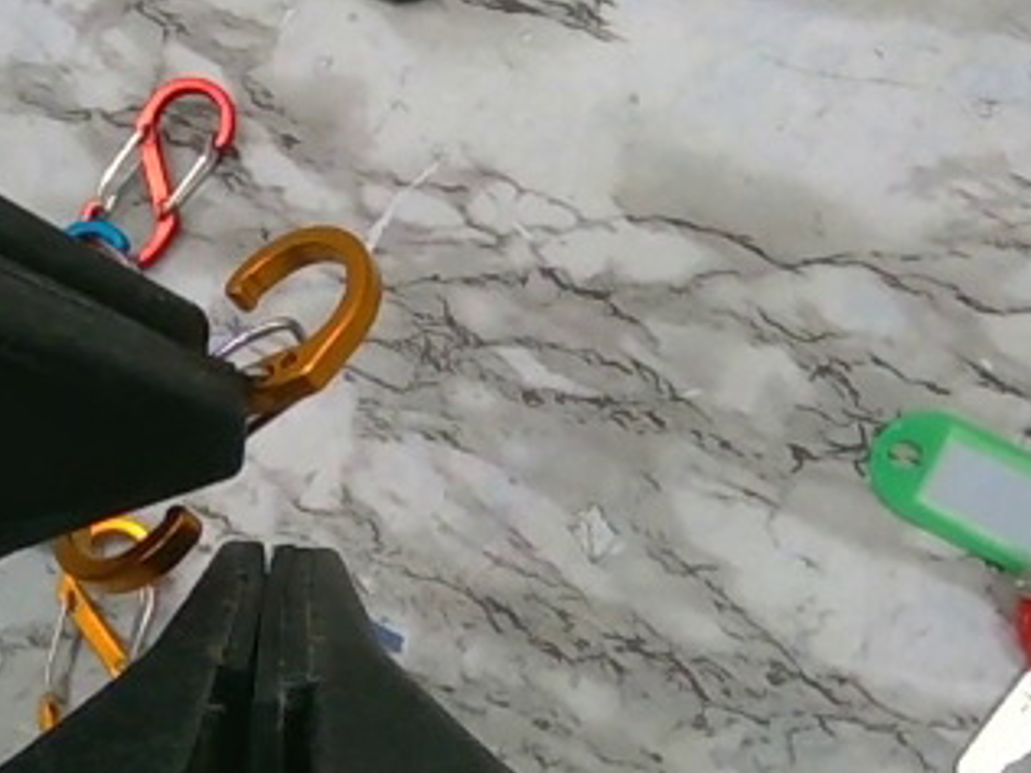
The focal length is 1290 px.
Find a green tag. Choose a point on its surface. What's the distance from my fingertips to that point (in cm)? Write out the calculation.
Where the fingertips would meet: pixel (273, 568), depth ≈ 14.9 cm
Green tag: pixel (954, 477), depth ≈ 24.4 cm
Forward = object depth - fingertip depth = 24.4 - 14.9 = 9.5 cm
Right of the fingertips ≈ 12.6 cm
Down from the fingertips ≈ -0.5 cm
Total distance = sqrt(forward^2 + right^2 + down^2) = sqrt(9.5^2 + 12.6^2 + (-0.5)^2) = 15.8 cm
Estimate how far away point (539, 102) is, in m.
0.292
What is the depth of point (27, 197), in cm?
31.1
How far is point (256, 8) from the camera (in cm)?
31.6
